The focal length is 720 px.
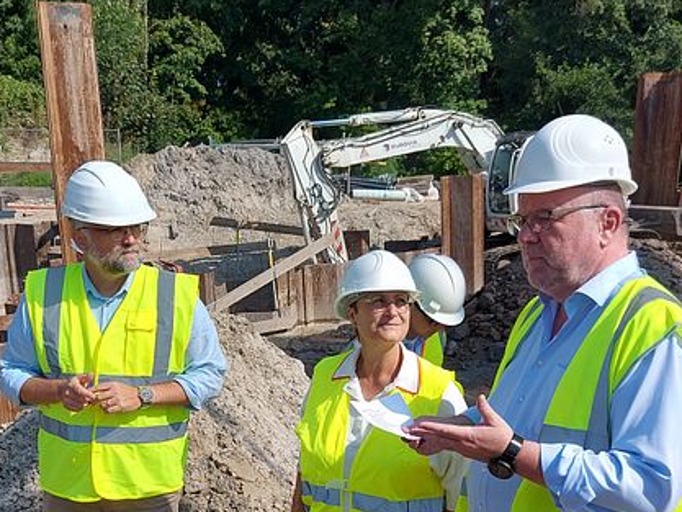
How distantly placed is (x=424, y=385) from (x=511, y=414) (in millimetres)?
598

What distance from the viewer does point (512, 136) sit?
33.7ft

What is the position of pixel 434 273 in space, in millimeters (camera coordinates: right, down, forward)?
(378, 74, 2937)

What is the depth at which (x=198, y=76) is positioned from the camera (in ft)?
104

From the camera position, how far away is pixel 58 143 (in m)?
3.98

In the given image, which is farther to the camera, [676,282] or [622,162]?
[676,282]

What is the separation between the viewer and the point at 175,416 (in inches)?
108

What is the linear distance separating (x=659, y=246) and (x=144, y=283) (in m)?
10.3

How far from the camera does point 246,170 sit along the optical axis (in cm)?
1941

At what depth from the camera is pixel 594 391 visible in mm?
1623

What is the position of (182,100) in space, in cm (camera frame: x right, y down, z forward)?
(-674, -658, 3009)

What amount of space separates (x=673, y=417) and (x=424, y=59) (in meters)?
27.6

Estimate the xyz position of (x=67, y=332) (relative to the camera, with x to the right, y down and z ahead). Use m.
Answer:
(-1.02, 0.29, 2.64)

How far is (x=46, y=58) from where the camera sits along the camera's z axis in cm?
380

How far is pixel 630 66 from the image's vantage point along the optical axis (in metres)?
24.5

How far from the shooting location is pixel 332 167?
10704 millimetres

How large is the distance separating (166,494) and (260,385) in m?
3.15

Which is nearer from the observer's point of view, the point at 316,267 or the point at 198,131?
the point at 316,267

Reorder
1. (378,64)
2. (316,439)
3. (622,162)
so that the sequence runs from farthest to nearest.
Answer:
(378,64) > (316,439) > (622,162)

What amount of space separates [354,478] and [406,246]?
9.58m

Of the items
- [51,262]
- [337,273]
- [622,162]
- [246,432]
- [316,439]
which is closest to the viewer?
[622,162]

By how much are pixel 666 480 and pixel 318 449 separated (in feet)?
3.78

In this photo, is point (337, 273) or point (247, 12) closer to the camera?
point (337, 273)
